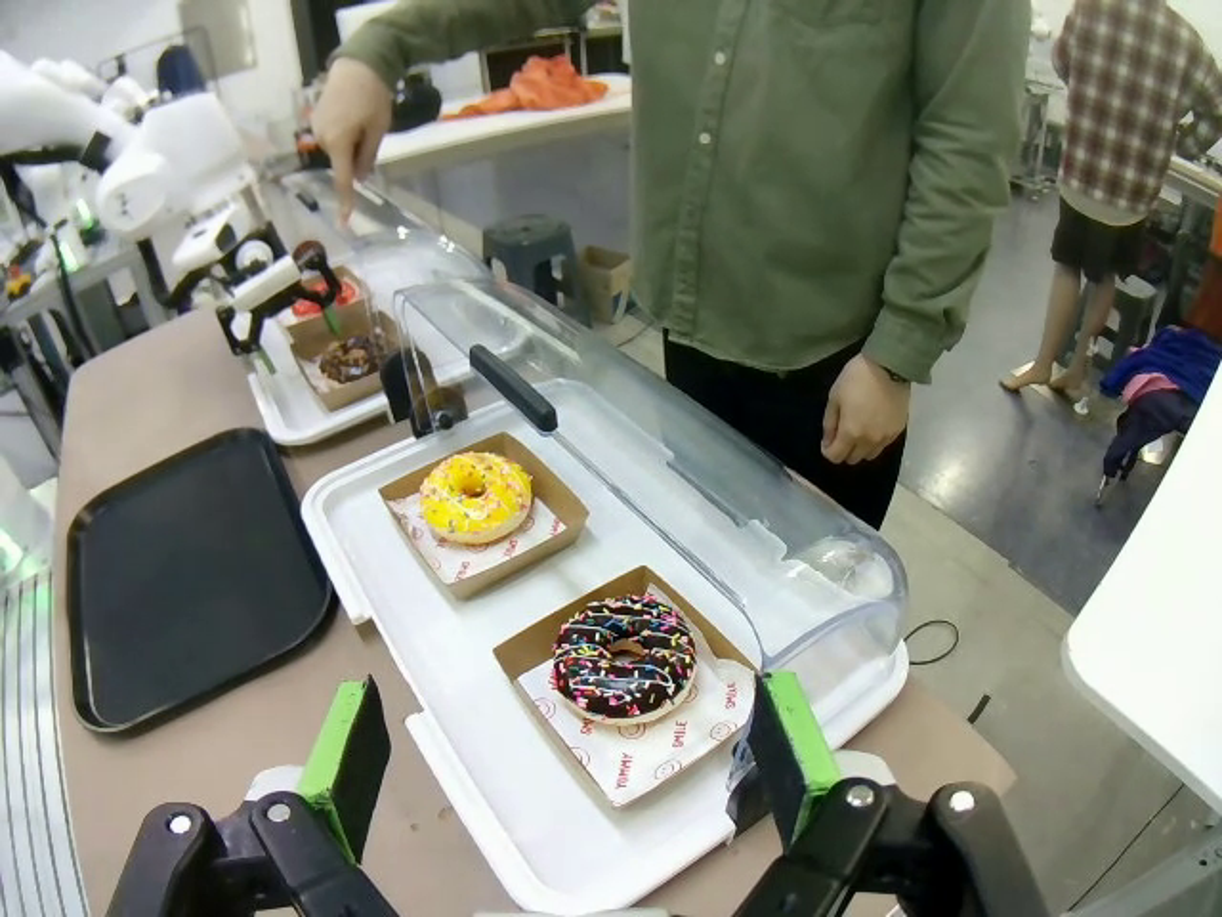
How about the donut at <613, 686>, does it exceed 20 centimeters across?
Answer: Nope.
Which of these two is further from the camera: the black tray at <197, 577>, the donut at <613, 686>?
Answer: The black tray.
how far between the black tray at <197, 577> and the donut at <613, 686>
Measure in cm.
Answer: ~40.4 centimeters.
